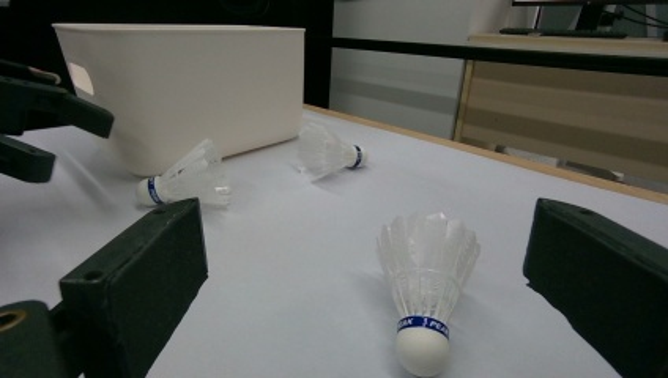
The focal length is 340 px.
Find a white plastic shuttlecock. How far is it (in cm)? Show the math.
Pixel: (427, 244)
Endpoints: (397, 346), (437, 214)
Apparent span = √((437 − 397)² + (346 − 214)²) = 138 px
True span ≈ 7.5 cm
Depth = focal length × true span / apparent span = 340 × 7.5 / 138 = 18.5 cm
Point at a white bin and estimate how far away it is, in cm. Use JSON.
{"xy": [192, 82], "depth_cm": 35.3}
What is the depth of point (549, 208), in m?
0.082
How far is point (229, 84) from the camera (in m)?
0.383
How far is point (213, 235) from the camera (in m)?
0.274
